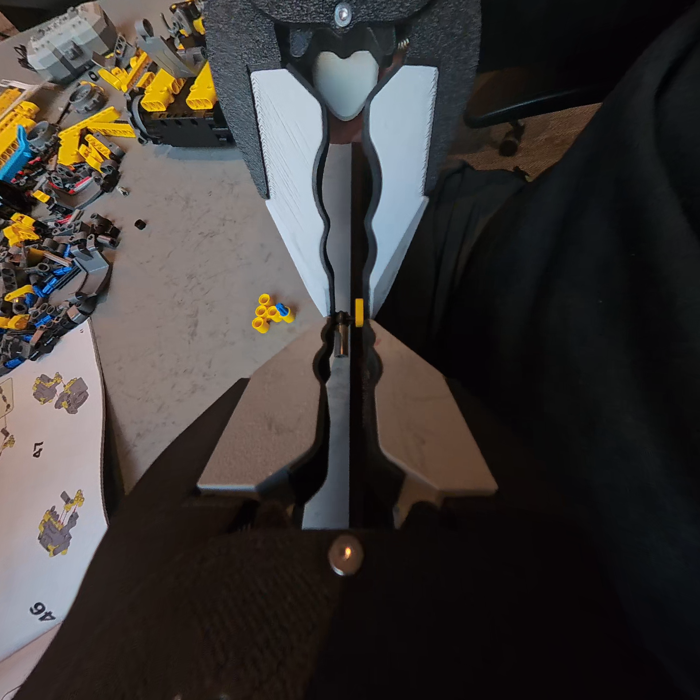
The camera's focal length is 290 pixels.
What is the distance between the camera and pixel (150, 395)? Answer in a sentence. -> Relative to the camera, pixel (150, 395) sits at a depth of 18.9cm.
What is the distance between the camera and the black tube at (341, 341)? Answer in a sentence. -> Relative to the camera, the black tube at (341, 341) sits at a depth of 14.9cm.
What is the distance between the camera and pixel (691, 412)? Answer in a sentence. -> Relative to the camera, pixel (691, 412) sits at a depth of 8.3cm.
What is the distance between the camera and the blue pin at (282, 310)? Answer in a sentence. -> Relative to the camera, the blue pin at (282, 310) sits at a depth of 17.3cm.
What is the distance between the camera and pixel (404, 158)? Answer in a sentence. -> Relative to the camera, pixel (404, 158) sits at a depth of 11.6cm.
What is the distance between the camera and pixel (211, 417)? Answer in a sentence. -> Relative to the camera, pixel (211, 417) sits at a depth of 8.0cm.
